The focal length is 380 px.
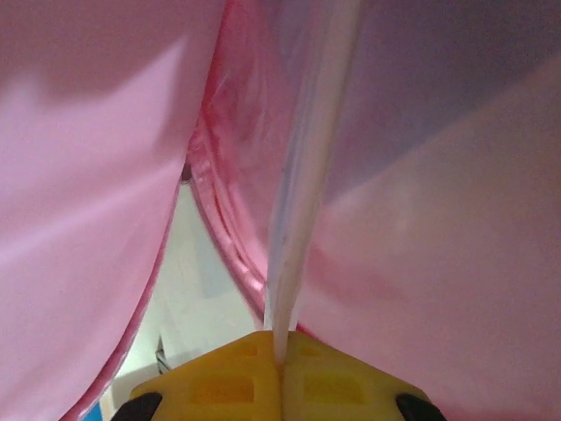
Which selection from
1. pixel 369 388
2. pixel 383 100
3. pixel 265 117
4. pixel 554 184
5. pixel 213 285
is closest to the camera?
pixel 369 388

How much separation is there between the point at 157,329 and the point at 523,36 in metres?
0.841

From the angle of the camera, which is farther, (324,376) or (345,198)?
(345,198)

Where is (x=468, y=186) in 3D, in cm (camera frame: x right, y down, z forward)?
(5.8, -0.7, 11.8)

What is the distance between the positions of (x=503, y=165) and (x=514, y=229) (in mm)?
19

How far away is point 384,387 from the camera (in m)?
0.066

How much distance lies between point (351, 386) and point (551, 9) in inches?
3.95

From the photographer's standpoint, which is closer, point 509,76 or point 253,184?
point 509,76

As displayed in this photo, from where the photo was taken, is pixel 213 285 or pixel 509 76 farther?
pixel 213 285

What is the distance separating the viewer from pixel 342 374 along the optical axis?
7.2 cm

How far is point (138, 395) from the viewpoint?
62 millimetres

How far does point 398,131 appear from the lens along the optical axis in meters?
0.131

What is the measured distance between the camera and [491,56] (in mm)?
105

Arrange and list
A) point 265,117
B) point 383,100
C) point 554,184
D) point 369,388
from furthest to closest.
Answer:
point 265,117 → point 383,100 → point 554,184 → point 369,388

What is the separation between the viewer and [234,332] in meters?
0.437

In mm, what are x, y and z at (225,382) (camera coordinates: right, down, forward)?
(-11, 33, 72)

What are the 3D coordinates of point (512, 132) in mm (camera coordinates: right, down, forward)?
(64, -22, 106)

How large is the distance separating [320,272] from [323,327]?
3.2 centimetres

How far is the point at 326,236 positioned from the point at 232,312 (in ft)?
0.949

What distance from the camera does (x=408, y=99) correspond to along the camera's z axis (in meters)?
0.126

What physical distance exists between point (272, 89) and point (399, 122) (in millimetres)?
78

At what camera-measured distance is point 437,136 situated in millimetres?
121

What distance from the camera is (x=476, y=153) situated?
0.373 ft
